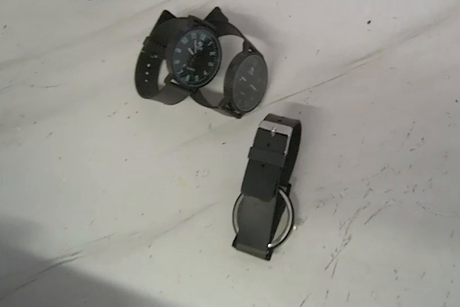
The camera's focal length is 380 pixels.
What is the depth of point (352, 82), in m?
0.27
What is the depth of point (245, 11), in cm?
31.3
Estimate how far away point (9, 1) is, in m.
0.37
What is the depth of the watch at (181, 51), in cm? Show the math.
Physical size ~ 6.1 cm
Edge pixels: (167, 104), (191, 16)
Size in pixels = sqrt((191 - 167)**2 + (104 - 16)**2) = 91 px
Distance from the camera = focal length * physical size / size in pixels = 380 * 6.1 / 91 = 25.5 cm
